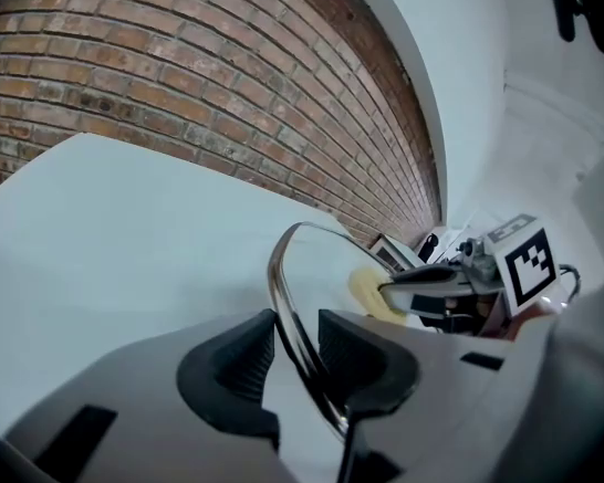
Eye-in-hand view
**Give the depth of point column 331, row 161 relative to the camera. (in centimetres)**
63.9 centimetres

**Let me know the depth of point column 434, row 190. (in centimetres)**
139.8 centimetres

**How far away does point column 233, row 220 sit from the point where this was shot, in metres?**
0.258 metres

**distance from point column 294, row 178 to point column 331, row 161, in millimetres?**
173 millimetres

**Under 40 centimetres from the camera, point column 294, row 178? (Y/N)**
N

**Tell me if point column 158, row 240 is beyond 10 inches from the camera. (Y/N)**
N

